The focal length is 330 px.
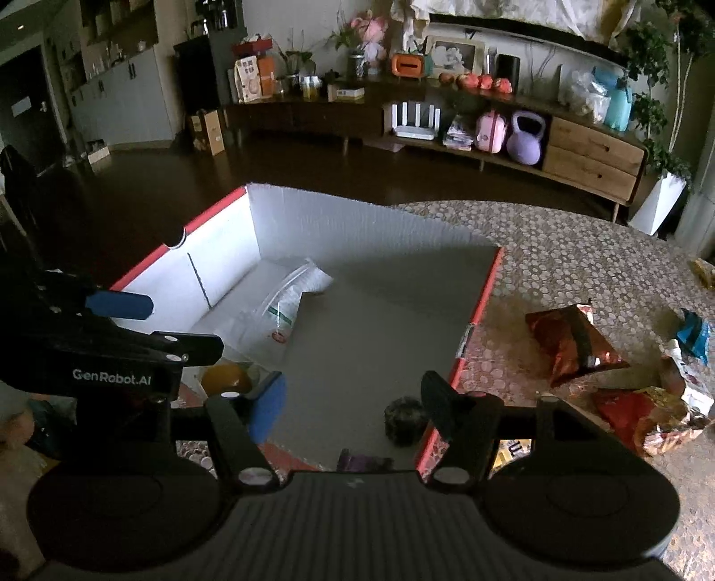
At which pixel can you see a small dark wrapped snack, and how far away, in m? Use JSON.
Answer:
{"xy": [405, 418], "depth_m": 0.234}

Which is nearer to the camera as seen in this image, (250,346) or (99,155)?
(250,346)

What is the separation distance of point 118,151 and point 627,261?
13.993 ft

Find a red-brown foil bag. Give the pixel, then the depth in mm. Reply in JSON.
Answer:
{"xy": [572, 344], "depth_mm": 261}

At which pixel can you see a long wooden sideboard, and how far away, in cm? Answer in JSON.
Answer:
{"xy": [590, 152], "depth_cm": 115.7}

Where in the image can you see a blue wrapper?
(695, 335)

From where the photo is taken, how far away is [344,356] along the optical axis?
31.3 centimetres

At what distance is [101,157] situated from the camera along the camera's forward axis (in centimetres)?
284.3

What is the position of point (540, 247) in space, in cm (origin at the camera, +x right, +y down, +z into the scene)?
(26.9, -7.3, 42.3)

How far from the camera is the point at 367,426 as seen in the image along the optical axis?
263 mm

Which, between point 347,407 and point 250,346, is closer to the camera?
point 347,407

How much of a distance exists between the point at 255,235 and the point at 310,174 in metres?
1.459

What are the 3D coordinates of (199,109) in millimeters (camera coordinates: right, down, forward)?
(-1087, -1336, 1915)

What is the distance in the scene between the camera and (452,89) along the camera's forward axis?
1.337m

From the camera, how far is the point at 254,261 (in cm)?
41.1

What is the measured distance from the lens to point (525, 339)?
1.039 ft

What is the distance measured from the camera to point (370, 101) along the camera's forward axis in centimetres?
159.8

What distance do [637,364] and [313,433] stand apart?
360 millimetres

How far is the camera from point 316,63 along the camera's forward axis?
5.844 ft

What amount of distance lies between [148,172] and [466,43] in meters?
2.358

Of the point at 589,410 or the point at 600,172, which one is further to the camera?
the point at 600,172
